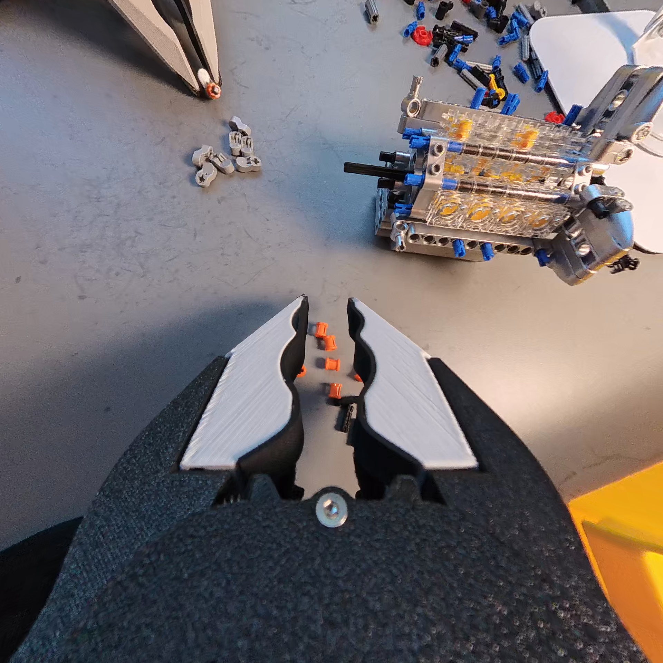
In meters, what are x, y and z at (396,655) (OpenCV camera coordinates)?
(0.009, 0.043, 0.037)

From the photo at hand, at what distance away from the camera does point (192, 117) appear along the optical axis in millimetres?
188

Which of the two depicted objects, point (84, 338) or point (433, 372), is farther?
point (84, 338)

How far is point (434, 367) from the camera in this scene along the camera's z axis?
0.09 metres

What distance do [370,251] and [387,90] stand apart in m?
0.14

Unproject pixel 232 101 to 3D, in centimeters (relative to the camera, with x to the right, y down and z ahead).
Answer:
(-6.9, -16.1, 19.4)

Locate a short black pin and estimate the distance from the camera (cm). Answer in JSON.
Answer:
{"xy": [347, 418], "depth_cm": 15.8}

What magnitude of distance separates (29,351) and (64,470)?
0.07 m

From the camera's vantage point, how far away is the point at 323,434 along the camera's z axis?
0.16 meters

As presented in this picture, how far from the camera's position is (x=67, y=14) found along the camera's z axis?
0.19 m

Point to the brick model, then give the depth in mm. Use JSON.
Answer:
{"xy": [502, 190], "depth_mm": 131}

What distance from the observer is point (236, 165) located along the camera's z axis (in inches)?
7.27

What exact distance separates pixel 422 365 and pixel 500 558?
0.175 feet

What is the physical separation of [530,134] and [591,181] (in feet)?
0.19

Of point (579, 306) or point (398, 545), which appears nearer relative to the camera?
point (398, 545)

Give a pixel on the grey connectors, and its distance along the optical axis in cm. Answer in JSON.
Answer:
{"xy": [224, 164], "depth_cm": 17.7}

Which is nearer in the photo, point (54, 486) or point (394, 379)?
point (394, 379)

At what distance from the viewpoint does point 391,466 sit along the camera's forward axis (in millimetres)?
69

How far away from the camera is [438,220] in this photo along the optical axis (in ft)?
0.45

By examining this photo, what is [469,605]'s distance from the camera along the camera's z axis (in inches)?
1.61
